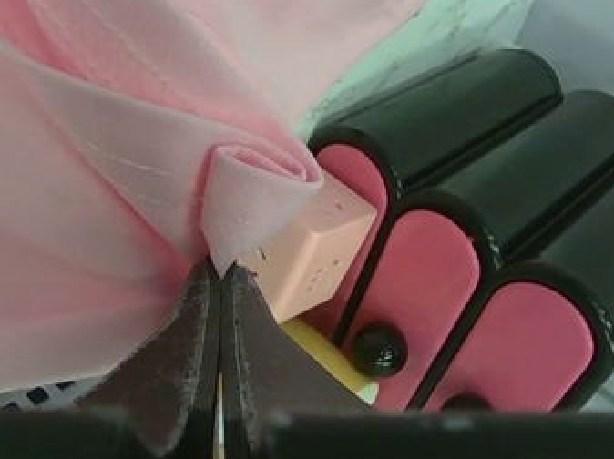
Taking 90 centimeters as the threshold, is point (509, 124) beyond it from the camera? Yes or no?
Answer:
no
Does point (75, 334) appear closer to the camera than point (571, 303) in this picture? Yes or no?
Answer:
yes
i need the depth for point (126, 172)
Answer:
~16.6 centimeters
